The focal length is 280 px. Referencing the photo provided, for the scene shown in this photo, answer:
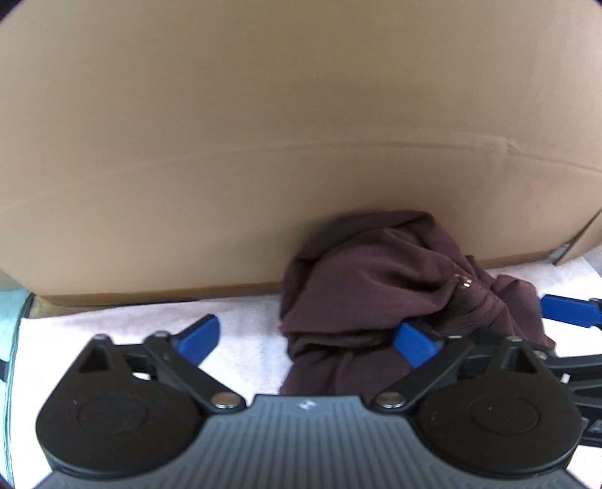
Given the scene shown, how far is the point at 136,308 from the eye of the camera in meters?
0.225

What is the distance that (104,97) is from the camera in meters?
0.077

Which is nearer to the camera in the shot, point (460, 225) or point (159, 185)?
point (159, 185)

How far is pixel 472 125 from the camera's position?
0.343 ft

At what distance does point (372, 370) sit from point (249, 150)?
0.122 meters

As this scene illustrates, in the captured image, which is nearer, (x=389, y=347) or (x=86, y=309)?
(x=389, y=347)

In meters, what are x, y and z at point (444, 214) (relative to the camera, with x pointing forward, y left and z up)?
(0.158, -0.085, 0.025)

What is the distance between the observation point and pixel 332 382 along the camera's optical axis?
142 mm

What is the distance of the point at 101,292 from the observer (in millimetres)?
215

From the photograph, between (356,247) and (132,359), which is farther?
(356,247)

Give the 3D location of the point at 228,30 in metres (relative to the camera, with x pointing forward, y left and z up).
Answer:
(0.069, 0.026, 0.075)

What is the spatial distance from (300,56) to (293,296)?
12.0 cm

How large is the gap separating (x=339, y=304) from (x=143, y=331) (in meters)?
0.184

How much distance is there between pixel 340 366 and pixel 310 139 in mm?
113

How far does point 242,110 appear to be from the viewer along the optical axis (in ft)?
0.316

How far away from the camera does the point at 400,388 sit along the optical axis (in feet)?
0.224

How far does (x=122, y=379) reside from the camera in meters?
0.062

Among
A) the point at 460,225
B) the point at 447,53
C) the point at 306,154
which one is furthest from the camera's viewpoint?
the point at 460,225

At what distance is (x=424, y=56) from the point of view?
79mm

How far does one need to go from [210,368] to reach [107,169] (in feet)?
0.522

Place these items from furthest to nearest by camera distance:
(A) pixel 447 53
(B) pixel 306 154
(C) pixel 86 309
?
(C) pixel 86 309, (B) pixel 306 154, (A) pixel 447 53

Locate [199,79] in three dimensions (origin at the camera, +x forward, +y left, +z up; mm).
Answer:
(83, 39, 64)

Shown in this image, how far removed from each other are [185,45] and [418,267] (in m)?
0.138
